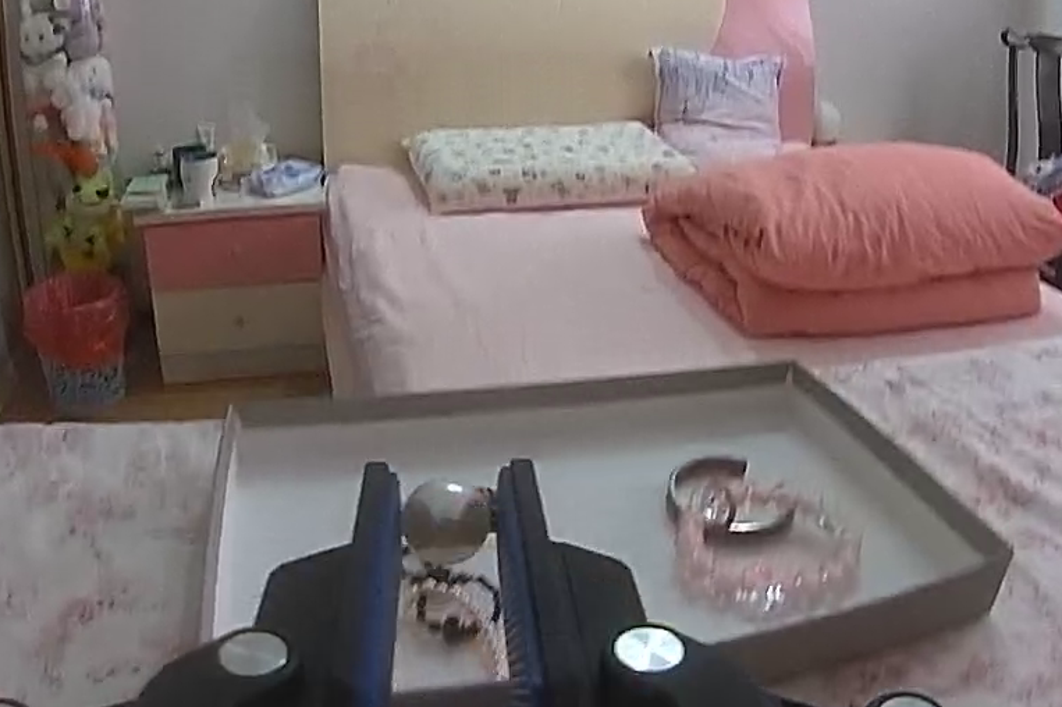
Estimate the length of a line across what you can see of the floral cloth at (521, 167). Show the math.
Real size ~ 66.2 cm
Edge pixels: (415, 172), (689, 161)
Size in pixels = sqrt((689 - 415)**2 + (172 - 161)**2) = 274 px
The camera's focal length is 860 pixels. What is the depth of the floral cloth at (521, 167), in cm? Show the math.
Depth = focal length * real size / size in pixels = 860 * 66.2 / 274 = 207.8 cm
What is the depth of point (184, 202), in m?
2.003
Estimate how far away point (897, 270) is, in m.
1.262
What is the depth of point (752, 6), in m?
2.369
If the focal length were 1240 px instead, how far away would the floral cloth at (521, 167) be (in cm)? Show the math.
Depth = focal length * real size / size in pixels = 1240 * 66.2 / 274 = 299.6 cm
